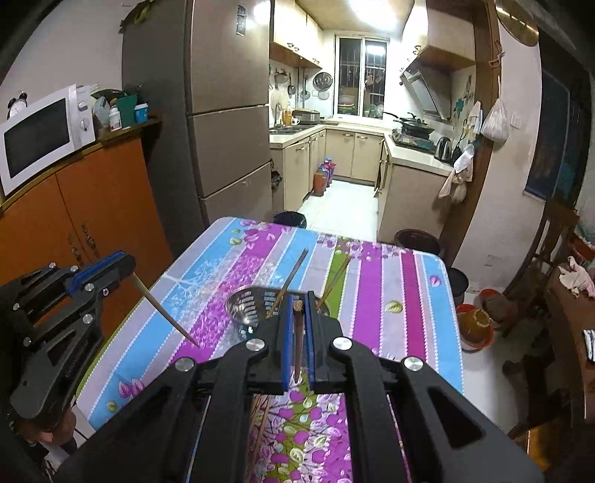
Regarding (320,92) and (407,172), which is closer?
(407,172)

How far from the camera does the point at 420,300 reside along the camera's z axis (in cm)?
50.2

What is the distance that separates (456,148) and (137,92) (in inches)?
82.12

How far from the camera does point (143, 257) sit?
34.87 inches

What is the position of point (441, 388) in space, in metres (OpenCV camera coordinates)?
(0.044, 0.045, 0.050)

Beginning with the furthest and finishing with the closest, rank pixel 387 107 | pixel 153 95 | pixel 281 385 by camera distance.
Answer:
pixel 387 107, pixel 153 95, pixel 281 385

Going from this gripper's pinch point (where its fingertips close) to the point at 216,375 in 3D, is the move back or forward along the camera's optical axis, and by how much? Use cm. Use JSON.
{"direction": "back", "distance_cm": 6.9}

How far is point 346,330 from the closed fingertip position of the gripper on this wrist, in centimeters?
36.0

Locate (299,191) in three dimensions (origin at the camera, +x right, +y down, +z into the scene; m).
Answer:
(0.000, -0.540, 2.234)

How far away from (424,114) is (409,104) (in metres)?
0.403

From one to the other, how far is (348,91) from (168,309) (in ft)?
11.781

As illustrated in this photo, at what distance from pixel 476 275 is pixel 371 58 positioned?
125.26 inches

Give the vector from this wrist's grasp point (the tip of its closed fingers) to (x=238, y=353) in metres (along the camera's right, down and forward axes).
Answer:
(-0.022, 0.001, -0.057)

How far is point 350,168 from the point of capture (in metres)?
3.006

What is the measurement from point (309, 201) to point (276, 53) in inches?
67.89

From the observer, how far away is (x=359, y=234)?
207.2 centimetres

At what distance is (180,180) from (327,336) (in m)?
1.009

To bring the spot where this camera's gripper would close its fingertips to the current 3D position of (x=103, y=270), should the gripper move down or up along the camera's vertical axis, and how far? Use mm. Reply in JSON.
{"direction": "up", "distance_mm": 19}

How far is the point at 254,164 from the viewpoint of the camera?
1.152 m

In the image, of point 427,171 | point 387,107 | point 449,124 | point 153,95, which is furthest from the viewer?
point 387,107

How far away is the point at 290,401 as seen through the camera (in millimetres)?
324

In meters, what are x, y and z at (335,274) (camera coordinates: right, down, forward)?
(0.092, 0.074, 0.579)

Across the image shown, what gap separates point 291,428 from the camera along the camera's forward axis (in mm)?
283

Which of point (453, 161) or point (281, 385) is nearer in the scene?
point (281, 385)

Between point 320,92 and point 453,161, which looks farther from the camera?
point 320,92

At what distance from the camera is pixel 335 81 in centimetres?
272.2

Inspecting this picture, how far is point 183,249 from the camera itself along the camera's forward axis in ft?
3.687
